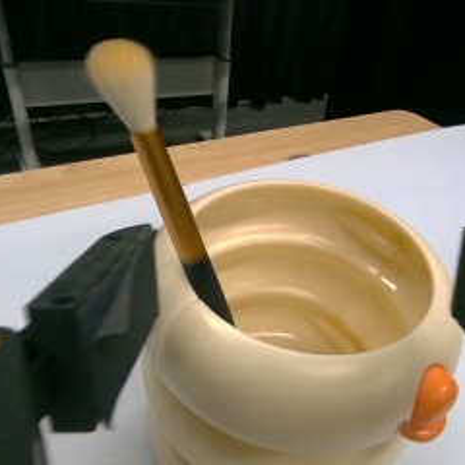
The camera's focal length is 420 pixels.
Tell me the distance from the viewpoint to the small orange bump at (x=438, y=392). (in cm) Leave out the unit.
10.4
